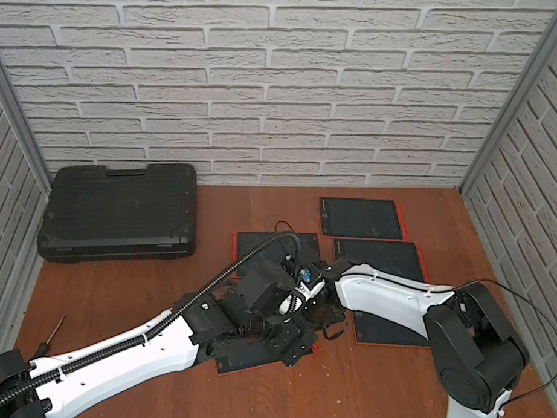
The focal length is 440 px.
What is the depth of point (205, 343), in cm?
53.1
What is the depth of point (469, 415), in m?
0.549
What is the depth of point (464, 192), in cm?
124.8
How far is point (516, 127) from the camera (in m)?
1.054
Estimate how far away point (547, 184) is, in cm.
94.7
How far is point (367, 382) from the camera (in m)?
0.895
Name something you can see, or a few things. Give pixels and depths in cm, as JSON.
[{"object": "red tablet", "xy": [362, 218], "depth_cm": 116.1}, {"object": "red tablet", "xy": [282, 262], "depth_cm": 81.8}, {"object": "black plastic tool case", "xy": [91, 212], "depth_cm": 106.9}]
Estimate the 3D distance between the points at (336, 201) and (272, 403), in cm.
57.2
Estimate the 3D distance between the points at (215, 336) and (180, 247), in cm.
51.5
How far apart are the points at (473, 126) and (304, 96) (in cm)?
44.5
